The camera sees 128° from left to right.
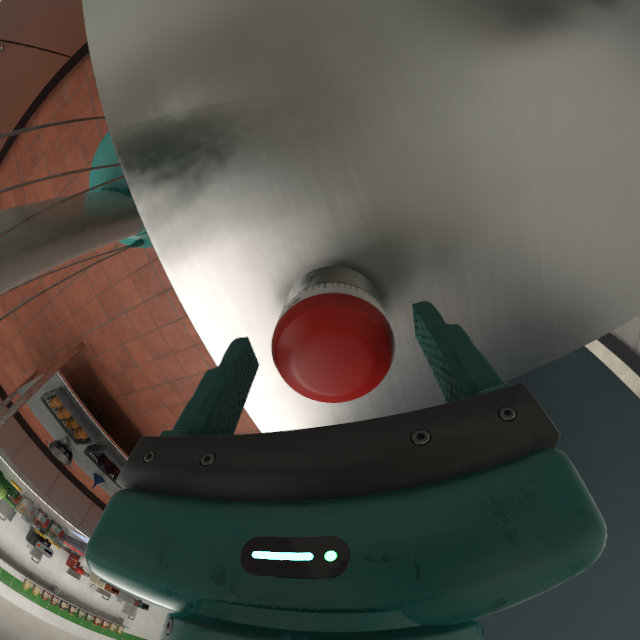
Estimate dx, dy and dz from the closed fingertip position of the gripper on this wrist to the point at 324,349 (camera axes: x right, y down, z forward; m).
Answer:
(-0.004, 0.005, -0.024)

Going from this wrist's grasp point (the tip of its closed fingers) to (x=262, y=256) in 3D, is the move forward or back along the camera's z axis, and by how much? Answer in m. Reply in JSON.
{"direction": "forward", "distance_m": 0.021}

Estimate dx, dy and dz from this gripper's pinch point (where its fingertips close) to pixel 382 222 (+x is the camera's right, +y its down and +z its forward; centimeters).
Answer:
(3.1, -6.7, 0.9)

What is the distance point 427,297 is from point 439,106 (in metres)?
0.124

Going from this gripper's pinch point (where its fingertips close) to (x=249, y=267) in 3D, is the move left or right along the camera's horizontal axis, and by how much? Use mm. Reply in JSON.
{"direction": "left", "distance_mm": 51}

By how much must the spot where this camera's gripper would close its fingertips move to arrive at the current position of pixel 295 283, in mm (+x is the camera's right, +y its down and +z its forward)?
(-21, -31, 22)

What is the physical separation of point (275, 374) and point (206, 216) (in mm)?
123

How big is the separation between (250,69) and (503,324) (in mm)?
245

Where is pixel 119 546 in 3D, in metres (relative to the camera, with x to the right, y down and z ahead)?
(-0.044, 0.049, 0.037)

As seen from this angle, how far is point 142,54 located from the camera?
0.108 m

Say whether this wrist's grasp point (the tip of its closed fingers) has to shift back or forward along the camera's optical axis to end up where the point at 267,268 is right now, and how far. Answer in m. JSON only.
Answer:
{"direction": "forward", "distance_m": 0.024}

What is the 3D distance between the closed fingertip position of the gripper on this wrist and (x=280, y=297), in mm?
51

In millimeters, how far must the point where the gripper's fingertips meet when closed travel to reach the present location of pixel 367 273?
50

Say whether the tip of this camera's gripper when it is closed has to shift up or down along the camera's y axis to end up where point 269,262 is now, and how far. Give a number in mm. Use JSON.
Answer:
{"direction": "up", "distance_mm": 45}

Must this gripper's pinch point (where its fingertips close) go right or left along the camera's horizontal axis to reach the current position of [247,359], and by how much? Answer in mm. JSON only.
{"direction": "left", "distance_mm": 44}

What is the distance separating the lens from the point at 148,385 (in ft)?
4.655

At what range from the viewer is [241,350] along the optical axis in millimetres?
142

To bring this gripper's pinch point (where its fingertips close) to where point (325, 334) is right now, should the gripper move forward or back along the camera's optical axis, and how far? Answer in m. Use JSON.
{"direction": "back", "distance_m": 0.027}

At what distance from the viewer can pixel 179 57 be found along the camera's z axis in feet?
0.370

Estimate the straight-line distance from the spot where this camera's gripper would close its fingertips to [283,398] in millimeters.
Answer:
96
